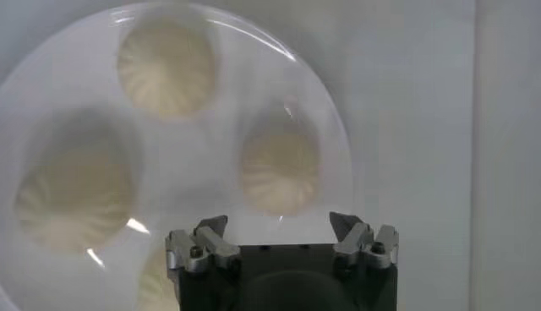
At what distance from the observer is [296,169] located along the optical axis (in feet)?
0.94

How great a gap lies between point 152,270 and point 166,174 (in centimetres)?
8.5

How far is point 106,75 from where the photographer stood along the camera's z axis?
0.784 feet

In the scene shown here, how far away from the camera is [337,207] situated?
0.945 feet

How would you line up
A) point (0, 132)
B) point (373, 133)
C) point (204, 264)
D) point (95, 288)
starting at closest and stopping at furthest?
point (204, 264)
point (0, 132)
point (95, 288)
point (373, 133)

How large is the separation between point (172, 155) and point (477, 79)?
37.0 centimetres

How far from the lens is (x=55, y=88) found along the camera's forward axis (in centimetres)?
22.6

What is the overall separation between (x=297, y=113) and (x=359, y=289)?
0.18 m

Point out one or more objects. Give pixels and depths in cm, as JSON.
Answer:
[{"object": "baozi", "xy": [281, 169], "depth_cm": 28.4}]

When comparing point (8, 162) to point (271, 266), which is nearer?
point (271, 266)

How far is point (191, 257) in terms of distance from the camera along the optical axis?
146 mm

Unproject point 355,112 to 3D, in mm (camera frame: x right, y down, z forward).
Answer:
(92, -53, 308)

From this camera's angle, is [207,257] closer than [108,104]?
Yes

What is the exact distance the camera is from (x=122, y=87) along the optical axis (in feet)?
0.79

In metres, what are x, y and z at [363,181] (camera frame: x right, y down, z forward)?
(0.102, 0.023, 0.312)

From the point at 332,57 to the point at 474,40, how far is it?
0.19 meters

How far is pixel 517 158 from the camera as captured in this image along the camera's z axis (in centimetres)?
36.1

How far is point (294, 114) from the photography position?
0.28 meters
